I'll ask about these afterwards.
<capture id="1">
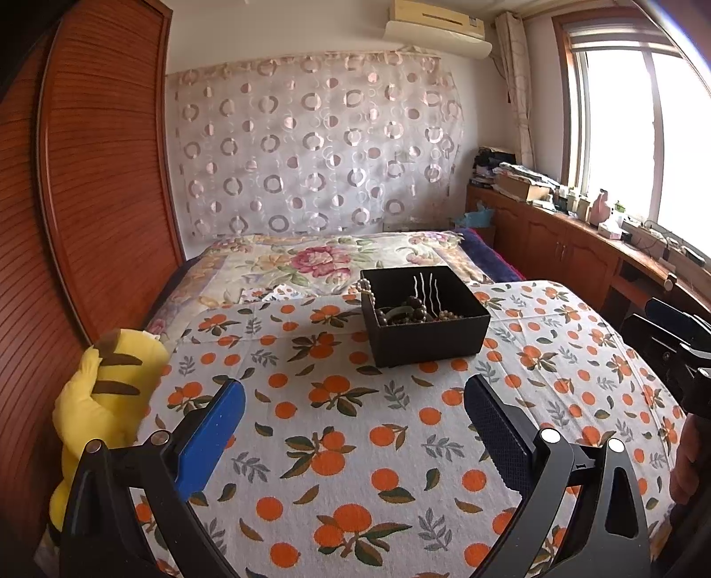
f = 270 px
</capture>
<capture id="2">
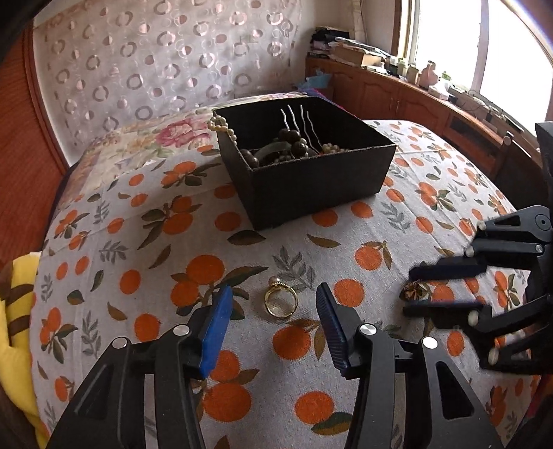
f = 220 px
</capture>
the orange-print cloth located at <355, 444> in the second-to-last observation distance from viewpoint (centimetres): 21
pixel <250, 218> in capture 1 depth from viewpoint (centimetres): 199
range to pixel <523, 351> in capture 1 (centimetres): 30
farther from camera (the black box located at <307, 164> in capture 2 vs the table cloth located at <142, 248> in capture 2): table cloth
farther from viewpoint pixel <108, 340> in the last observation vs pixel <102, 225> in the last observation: pixel <102, 225> in the last observation
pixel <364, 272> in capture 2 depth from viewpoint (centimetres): 14
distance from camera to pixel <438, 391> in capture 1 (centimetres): 26
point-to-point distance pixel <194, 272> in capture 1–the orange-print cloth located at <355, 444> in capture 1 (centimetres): 108
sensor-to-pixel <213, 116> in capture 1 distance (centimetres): 150
